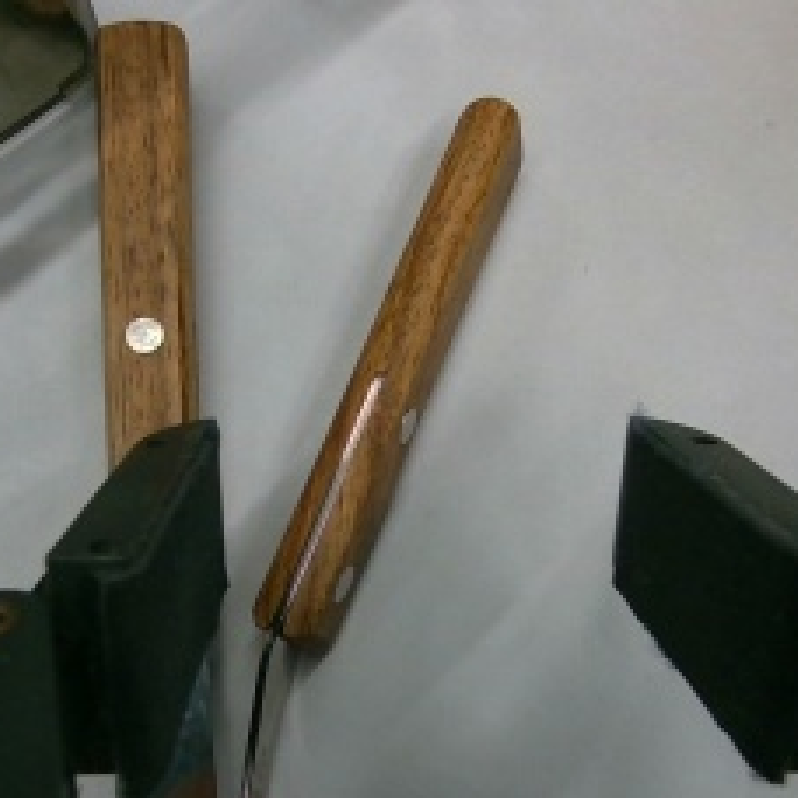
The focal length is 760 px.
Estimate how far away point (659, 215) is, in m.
0.15
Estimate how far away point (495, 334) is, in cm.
13.7
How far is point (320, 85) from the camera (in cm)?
15.2
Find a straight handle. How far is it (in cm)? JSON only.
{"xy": [148, 229], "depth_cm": 12.6}
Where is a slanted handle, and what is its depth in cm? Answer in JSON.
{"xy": [400, 369], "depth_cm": 11.9}
